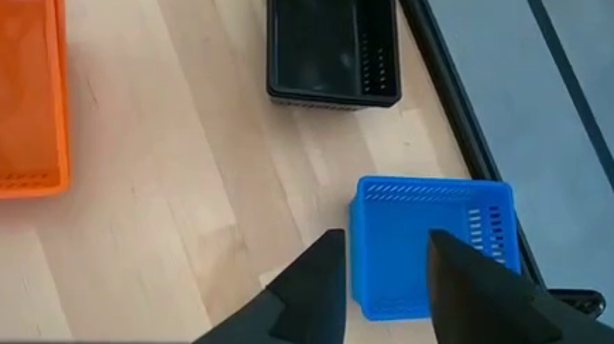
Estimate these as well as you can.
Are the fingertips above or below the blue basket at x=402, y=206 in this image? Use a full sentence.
The fingertips appear below the blue basket at x=402, y=206 in the image.

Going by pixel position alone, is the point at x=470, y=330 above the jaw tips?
No.

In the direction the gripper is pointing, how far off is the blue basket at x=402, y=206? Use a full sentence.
Along where the gripper points, the separation between its tips and the blue basket at x=402, y=206 is 299 mm.

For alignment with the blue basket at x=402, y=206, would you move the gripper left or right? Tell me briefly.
The blue basket at x=402, y=206 lies to the gripper's right.

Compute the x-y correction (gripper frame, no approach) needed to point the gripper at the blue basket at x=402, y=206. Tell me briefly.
Go 51 mm right and 116 mm down.

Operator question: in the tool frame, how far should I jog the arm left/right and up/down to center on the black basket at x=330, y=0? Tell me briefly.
Shift 17 mm left and 66 mm up.

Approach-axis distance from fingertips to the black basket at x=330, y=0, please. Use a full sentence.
Counting only the direction the gripper points, the black basket at x=330, y=0 is ahead of the jaw tips by 385 mm.

